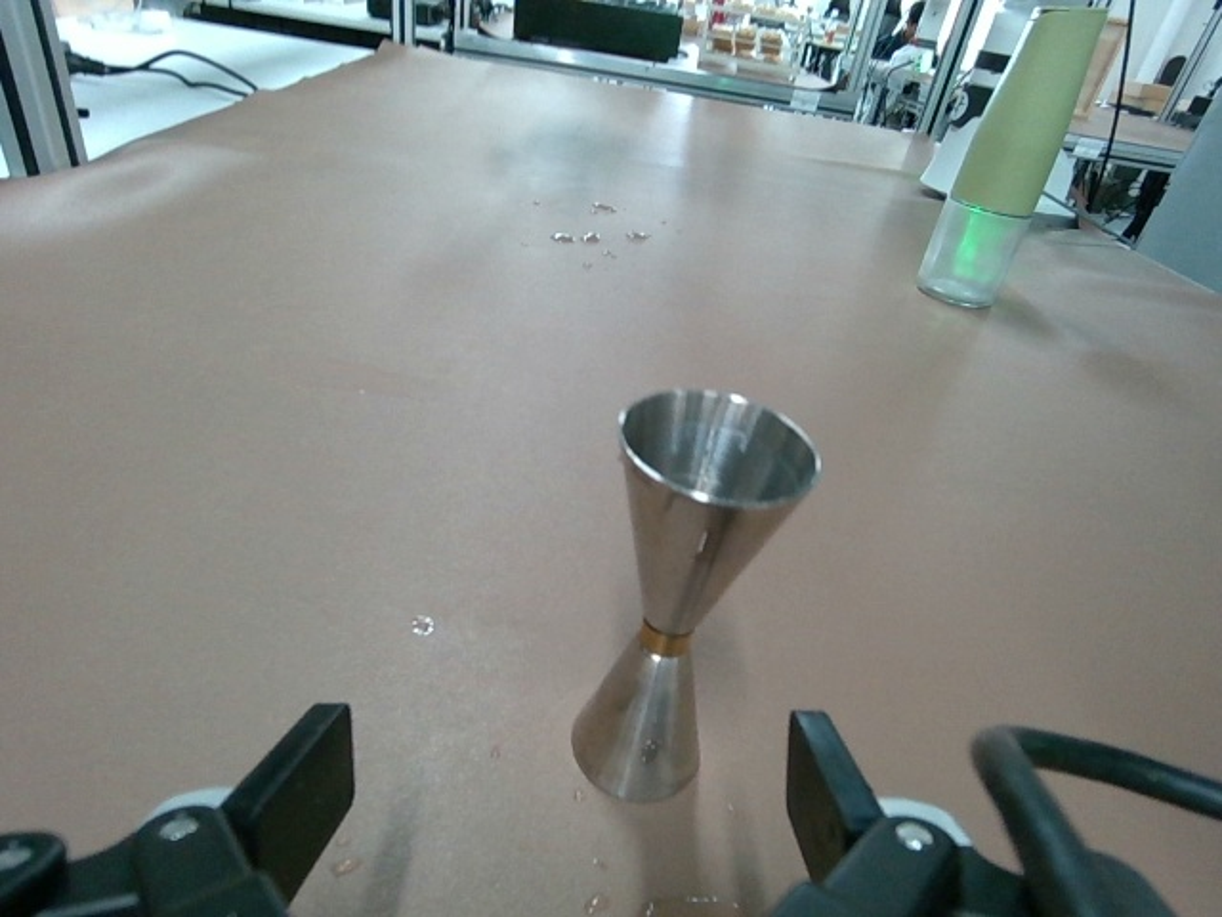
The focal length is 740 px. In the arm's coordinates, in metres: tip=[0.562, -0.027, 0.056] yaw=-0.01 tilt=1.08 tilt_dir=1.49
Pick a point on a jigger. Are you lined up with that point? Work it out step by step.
Jigger: pixel (718, 467)
Where the gripper would land if lowered straight down: (550, 888)
Gap right in the picture: about 0.032 m
Gap up in the picture: about 0.057 m
Picture right, in the arm's axes = (cos(yaw), sin(yaw)) = (cos(-0.01), sin(-0.01)) = (1.000, -0.010)
Picture up, in the arm's axes = (-sin(yaw), cos(yaw)) = (0.010, 1.000)
Move = gap right * picture right + gap up * picture up = 0.032 * (1.000, -0.010) + 0.057 * (0.010, 1.000) = (0.033, 0.057) m
Target = tip + move = (0.562, -0.027) + (0.033, 0.057) = (0.595, 0.030) m
Distance to move = sqrt(0.033^2 + 0.057^2) = 0.066 m
Lined up (within 0.02 m)? 0.066 >= 0.02, so no
